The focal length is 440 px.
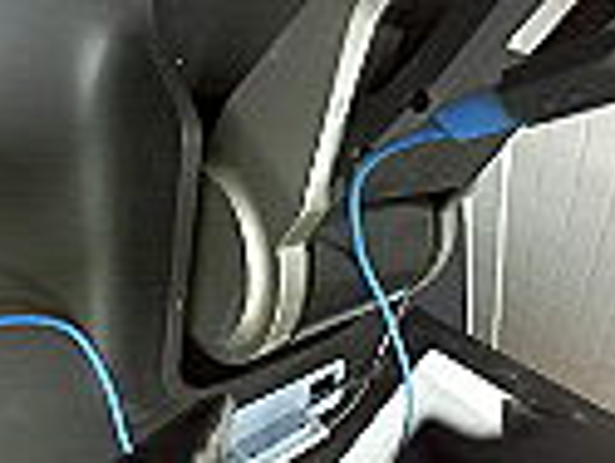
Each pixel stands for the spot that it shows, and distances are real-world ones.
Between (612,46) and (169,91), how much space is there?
0.172 metres

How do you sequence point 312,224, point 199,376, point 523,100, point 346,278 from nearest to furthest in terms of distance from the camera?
point 523,100 → point 312,224 → point 346,278 → point 199,376

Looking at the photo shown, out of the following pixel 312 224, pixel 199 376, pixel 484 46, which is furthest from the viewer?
pixel 199 376

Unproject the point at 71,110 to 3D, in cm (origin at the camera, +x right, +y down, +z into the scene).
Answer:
(-11.5, -5.9, 20.9)

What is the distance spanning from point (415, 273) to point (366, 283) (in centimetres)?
5.6

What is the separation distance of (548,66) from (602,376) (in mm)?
1637

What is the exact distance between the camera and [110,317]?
0.245 metres

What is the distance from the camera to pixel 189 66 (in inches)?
10.72

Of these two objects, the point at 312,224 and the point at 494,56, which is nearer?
the point at 494,56

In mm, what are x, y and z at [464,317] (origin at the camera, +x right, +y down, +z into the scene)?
(598, 330, 1717)

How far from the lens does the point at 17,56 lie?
18.8 cm

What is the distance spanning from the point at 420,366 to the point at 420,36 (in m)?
0.808

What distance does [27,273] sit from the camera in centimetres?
21.1

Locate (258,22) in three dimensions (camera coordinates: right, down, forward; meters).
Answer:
(-0.034, -0.142, 0.302)

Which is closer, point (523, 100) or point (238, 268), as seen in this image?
point (523, 100)

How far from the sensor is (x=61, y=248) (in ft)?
0.723

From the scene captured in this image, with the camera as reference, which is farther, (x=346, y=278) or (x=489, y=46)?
(x=346, y=278)

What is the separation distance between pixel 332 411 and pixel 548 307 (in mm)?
1160

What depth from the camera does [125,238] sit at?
0.235 metres

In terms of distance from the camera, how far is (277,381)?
37.7cm

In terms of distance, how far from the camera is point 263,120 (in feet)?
0.663

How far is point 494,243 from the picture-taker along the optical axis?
134.7 cm

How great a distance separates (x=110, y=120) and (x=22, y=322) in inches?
4.39
